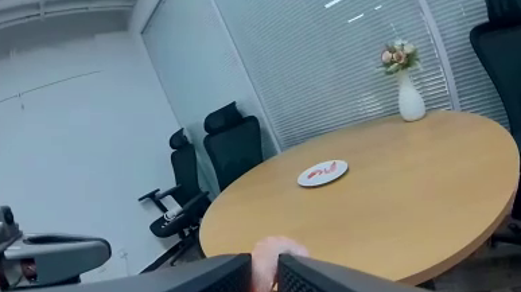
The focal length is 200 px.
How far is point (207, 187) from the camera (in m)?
2.209
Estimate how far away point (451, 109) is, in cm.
73.7
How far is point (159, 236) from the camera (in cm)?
159.7
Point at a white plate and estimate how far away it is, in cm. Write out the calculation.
Location: (326, 171)
Edges: (297, 182), (346, 165)
Size in the image = sqrt((346 - 297)^2 + (182 - 165)^2) = 52 px
Physical size: about 14.9 cm
Depth = focal length * physical size / size in the image = 200 * 14.9 / 52 = 57.3 cm
